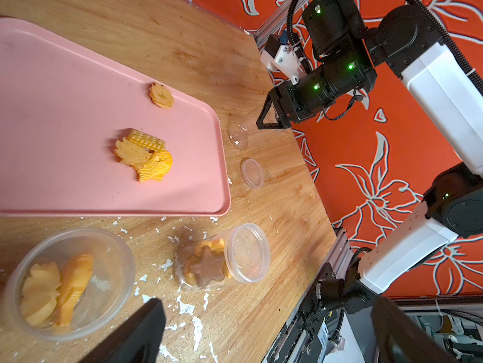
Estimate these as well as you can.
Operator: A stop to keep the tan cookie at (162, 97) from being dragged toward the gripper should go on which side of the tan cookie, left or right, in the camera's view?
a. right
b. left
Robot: a
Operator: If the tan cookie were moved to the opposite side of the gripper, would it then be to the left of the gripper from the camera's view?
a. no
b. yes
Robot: a
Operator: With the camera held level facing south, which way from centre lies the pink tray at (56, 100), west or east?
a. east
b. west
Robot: a
